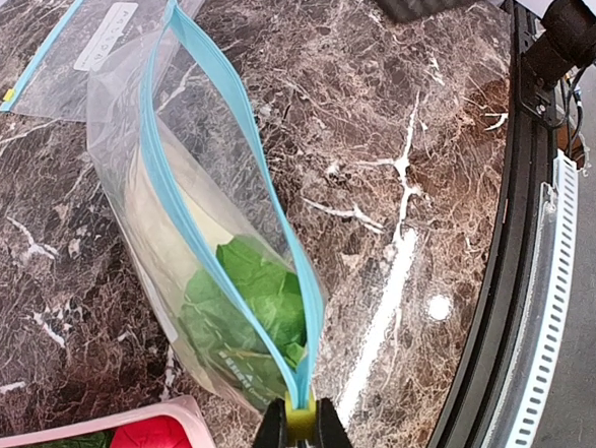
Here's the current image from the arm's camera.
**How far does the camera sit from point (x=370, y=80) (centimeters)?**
~33.3cm

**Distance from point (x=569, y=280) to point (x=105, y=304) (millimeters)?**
~451mm

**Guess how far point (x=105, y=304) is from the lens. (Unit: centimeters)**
~23.2cm

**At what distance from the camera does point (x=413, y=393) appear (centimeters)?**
~24.7cm

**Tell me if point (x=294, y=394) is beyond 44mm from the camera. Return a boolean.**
true

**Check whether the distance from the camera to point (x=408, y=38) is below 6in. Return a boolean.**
false

